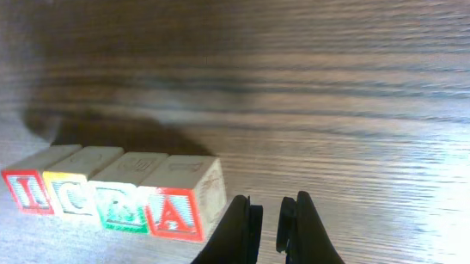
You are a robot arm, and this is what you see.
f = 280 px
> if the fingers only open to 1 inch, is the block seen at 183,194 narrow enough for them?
no
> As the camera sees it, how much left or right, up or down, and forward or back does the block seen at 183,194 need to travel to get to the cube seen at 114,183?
left: 1.4 inches, up: 0.1 inches, forward: 0.4 inches
